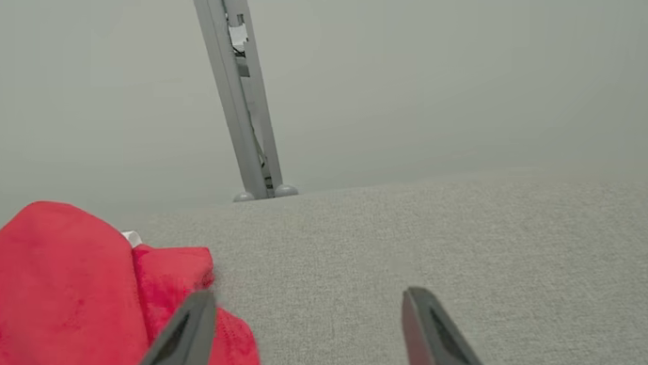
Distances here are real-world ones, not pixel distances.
Euclidean the point at x=528, y=282–the point at x=519, y=187:
0.156 metres
the point at x=628, y=28 z distance from camera:
0.682 metres
distant one of the point at x=508, y=298, the point at x=506, y=152:
The point at x=506, y=152
range offset the point at x=516, y=26 behind the point at x=528, y=282:
0.375 metres
